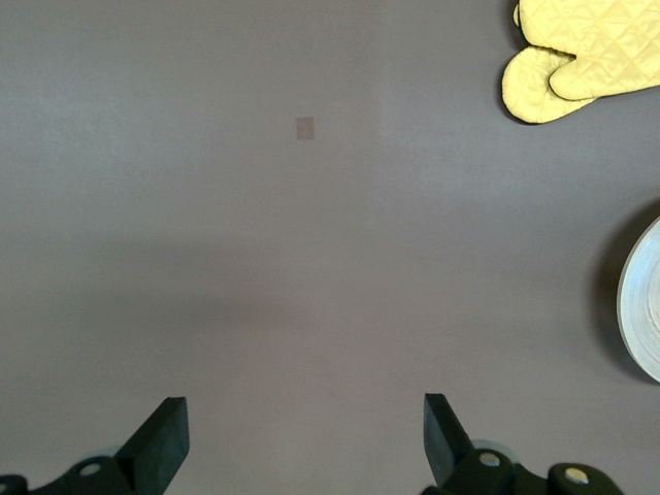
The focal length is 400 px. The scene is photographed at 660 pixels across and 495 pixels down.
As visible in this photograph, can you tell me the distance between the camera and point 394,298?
1.903ft

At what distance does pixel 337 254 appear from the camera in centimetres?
57.1

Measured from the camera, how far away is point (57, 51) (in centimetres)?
53.1

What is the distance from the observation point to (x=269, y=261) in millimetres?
573

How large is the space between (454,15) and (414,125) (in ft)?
0.49

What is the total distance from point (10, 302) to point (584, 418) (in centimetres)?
87.9

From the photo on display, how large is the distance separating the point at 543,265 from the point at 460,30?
0.34m

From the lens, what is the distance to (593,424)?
610mm

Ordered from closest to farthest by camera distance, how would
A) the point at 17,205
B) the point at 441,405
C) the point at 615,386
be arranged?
the point at 441,405
the point at 17,205
the point at 615,386

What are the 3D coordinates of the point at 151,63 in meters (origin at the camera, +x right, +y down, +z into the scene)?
(-0.245, -0.254, 0.534)

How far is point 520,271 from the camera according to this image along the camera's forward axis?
0.57 metres

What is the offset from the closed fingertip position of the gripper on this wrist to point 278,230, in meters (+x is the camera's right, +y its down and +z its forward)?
(-0.066, -0.093, 0.402)

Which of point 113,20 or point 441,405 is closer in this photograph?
point 441,405

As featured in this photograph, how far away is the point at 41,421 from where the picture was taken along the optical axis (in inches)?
24.05

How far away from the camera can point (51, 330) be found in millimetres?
590

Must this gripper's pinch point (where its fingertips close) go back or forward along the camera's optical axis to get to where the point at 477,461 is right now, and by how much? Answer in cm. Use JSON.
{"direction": "back", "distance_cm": 6.1}

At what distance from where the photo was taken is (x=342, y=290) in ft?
1.90

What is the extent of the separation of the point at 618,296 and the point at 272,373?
0.49 metres

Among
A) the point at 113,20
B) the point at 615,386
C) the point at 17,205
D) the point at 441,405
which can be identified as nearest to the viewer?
the point at 441,405

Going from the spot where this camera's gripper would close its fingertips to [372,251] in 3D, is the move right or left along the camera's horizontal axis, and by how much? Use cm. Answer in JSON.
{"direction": "right", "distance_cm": 6.7}

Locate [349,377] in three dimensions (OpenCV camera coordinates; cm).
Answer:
(2.4, 18.9, 59.9)

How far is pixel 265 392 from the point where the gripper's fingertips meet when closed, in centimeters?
47.3

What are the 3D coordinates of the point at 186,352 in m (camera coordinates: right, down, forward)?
(-0.219, 0.149, 0.594)

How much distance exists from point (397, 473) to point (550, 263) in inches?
15.62

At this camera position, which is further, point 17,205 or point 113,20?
point 17,205

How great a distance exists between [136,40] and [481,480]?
2.052ft

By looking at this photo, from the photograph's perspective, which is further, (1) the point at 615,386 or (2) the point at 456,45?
(1) the point at 615,386
